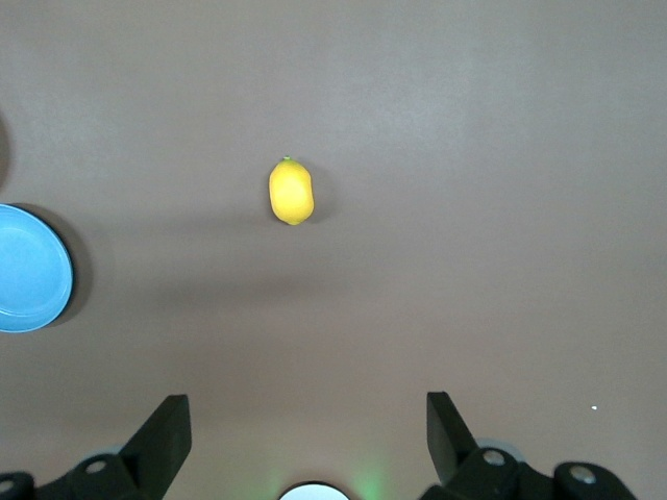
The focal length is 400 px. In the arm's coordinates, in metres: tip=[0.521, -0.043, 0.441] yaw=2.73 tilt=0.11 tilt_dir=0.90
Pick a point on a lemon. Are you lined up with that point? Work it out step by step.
Lemon: at (290, 186)
Going straight down, the gripper lands at: (333, 226)
Gap right in the picture ≈ -0.054 m
Gap up in the picture ≈ 0.061 m
Picture right, in the arm's axes = (cos(yaw), sin(yaw)) = (cos(2.73), sin(2.73)) = (-0.916, 0.400)
Picture up, in the arm's axes = (-sin(yaw), cos(yaw)) = (-0.400, -0.916)
Move = gap right * picture right + gap up * picture up = -0.054 * (-0.916, 0.400) + 0.061 * (-0.400, -0.916) = (0.025, -0.077) m
Goal = tip + move = (0.521, -0.043) + (0.025, -0.077) = (0.546, -0.120) m
Length of the move = sqrt(0.025^2 + (-0.077)^2) = 0.081 m
Lined up (within 0.02 m)? 0.081 >= 0.02, so no
